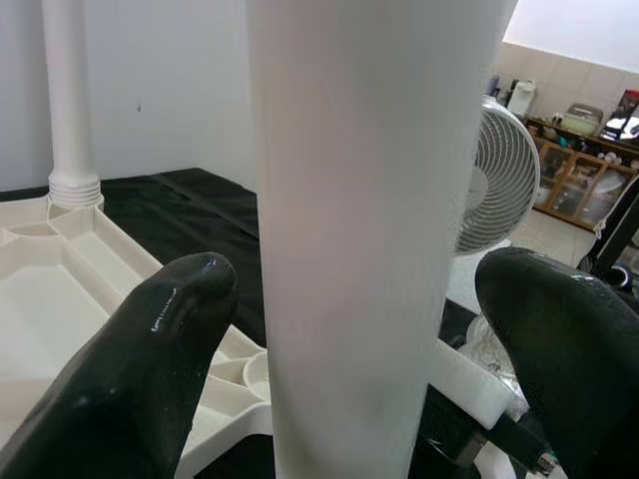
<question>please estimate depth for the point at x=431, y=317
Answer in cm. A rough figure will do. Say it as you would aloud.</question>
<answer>eight centimetres</answer>
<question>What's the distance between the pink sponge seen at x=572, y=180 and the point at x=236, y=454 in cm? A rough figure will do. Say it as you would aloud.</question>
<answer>can't see any pink sponge</answer>
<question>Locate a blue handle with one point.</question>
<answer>not visible</answer>
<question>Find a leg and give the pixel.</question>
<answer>x=368, y=248</answer>
